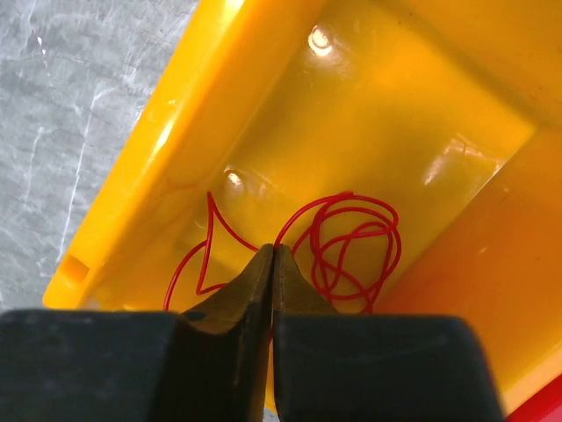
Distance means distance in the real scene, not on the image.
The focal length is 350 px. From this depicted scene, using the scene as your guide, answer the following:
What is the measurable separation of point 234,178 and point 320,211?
0.137ft

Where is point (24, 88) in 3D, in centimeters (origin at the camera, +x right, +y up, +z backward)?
(-11.9, 5.4, -15.4)

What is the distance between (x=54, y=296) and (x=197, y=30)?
8.2 cm

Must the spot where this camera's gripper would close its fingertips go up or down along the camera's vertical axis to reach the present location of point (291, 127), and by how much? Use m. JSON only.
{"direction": "up", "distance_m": 0.053}

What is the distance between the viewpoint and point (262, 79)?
126mm

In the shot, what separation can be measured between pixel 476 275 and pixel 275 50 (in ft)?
0.35

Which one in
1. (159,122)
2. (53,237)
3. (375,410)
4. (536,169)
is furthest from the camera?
(53,237)

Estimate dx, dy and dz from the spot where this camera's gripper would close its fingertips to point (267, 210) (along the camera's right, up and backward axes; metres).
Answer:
(-0.004, 0.018, -0.011)

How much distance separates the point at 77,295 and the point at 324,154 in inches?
4.08

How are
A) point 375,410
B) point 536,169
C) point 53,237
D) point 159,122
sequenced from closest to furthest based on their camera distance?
point 375,410
point 159,122
point 536,169
point 53,237

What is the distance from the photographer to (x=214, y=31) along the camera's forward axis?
7.4cm

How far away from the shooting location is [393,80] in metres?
0.14

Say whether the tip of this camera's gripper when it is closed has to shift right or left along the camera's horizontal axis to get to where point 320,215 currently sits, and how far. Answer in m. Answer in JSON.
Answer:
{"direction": "right", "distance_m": 0.020}

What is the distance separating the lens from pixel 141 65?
0.15m

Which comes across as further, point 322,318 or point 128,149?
point 128,149

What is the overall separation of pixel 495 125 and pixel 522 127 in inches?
0.40

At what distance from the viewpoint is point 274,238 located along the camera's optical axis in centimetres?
16.5

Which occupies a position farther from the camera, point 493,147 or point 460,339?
point 493,147

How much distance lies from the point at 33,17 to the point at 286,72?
109 millimetres

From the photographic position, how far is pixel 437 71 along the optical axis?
13.4 cm

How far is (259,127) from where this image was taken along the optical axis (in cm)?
14.8

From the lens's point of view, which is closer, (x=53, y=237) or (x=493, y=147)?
(x=493, y=147)

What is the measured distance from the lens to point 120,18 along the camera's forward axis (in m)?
0.14

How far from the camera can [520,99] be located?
0.13 meters

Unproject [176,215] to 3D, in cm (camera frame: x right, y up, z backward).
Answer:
(-4.4, -0.3, -13.7)

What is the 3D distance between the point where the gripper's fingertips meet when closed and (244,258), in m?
0.03

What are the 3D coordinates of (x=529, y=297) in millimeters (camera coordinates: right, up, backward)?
(71, -26, -100)
